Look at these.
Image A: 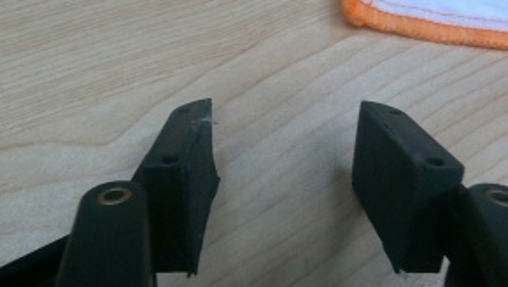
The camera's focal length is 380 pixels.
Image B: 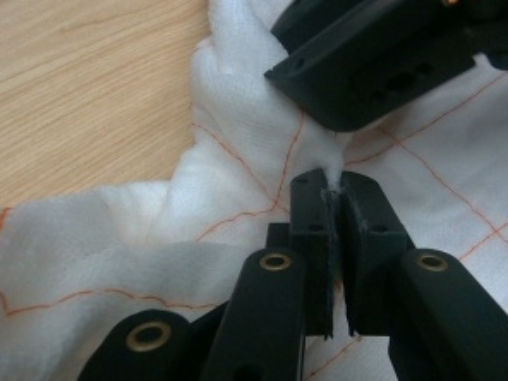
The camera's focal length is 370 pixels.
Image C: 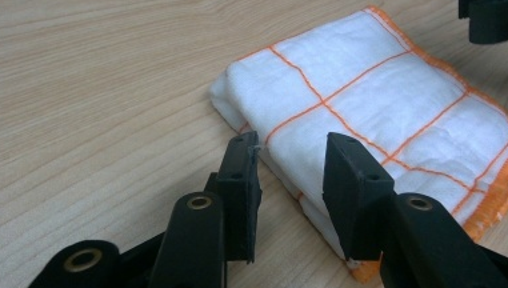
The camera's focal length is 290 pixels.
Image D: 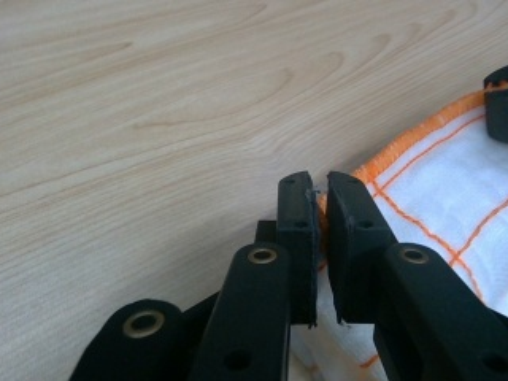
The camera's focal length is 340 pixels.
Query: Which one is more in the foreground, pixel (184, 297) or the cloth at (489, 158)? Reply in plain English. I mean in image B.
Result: Comparing pixel (184, 297) with the cloth at (489, 158), the nearer to the camera is pixel (184, 297).
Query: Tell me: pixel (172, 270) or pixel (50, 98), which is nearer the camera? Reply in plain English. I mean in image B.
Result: Comparing how far pixel (172, 270) and pixel (50, 98) are from the camera, the nearer is pixel (172, 270).
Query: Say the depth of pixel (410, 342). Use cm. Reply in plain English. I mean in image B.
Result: Pixel (410, 342) has a depth from the camera of 6.3 centimeters.
